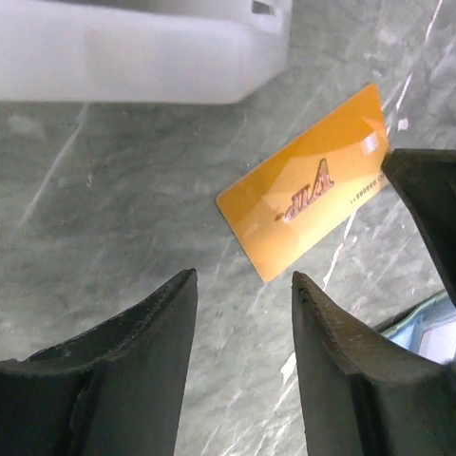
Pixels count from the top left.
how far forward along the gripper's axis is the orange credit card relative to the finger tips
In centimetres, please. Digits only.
3.9
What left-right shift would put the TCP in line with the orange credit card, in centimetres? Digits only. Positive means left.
-1.7
